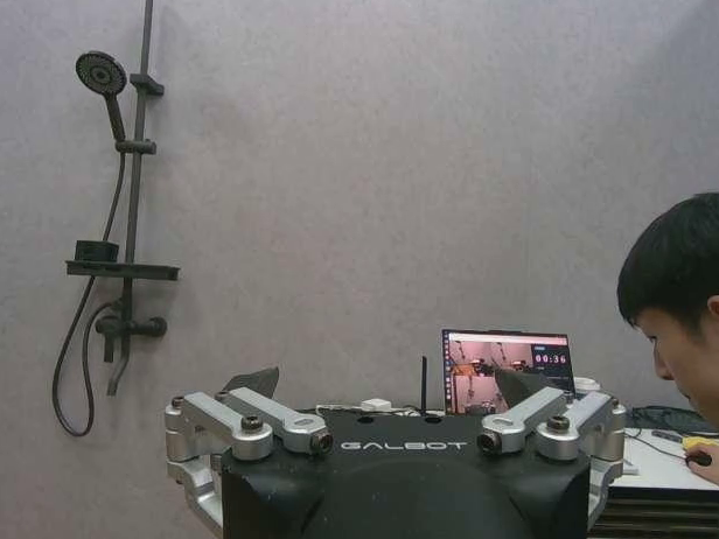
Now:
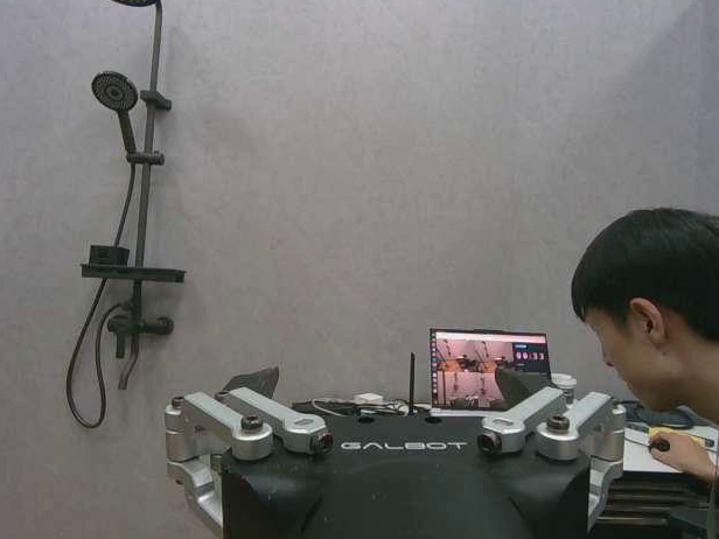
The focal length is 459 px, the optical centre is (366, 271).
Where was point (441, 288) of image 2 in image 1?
[453, 286]
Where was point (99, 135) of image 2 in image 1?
[87, 123]
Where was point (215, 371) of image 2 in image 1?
[211, 375]
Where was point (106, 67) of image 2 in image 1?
[92, 46]
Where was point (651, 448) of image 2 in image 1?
[689, 461]
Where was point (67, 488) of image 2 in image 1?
[53, 500]
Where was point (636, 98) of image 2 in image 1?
[661, 82]
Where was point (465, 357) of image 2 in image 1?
[481, 361]
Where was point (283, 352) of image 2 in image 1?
[283, 355]
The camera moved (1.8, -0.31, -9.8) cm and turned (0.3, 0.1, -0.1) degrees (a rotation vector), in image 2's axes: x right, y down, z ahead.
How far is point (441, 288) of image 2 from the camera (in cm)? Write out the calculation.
In image 1: (453, 286)
Lens distortion: small
Corrected for the turn = (453, 286) rotated by (-0.3, -0.1, 0.1) degrees = (452, 289)
Parallax in x = 452 - 441 = 11 px
Pixels from centre = 452 - 366 = 86 px
Depth = (focal length × move right - pixels from centre × move ahead) / parallax = (459 × 1.8 - 86 × (-9.8)) / 11 = (826.2 - (-842.8)) / 11 = 1669 / 11 = 151.7 cm
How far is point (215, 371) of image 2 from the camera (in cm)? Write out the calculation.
In image 1: (211, 375)
Lens distortion: small
Corrected for the turn = (211, 375) rotated by (-0.3, -0.1, 0.1) degrees = (210, 377)
Parallax in y = 377 - 371 = 6 px, too small to triangulate
Depth by eye ≈ 146.3 cm
